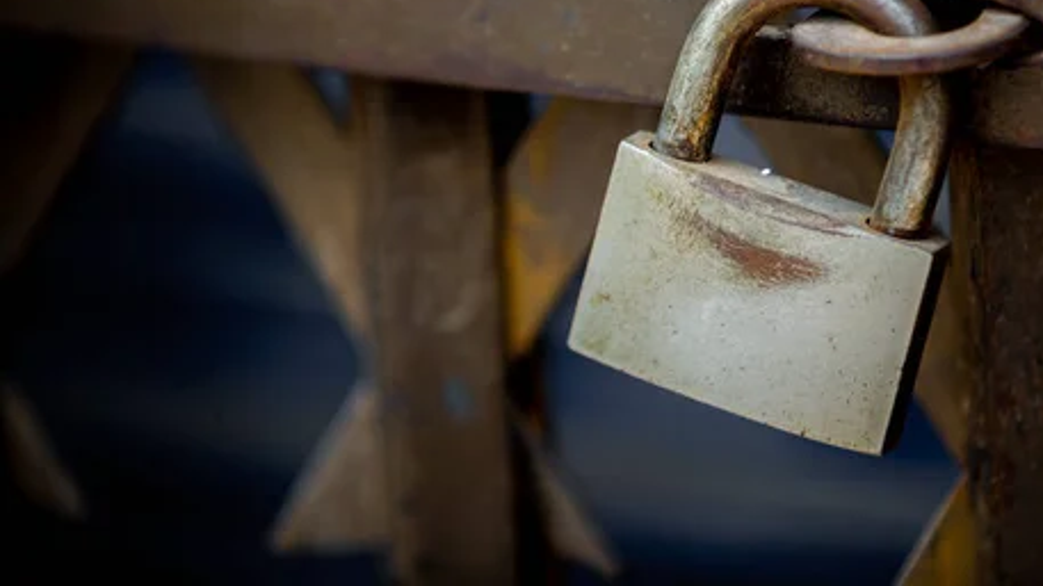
| depth at the curved steel loop at 847,1 (centimetres) | 29.9 |
| the padlock at 767,235 distance to camera (centimetres) | 30.0 |
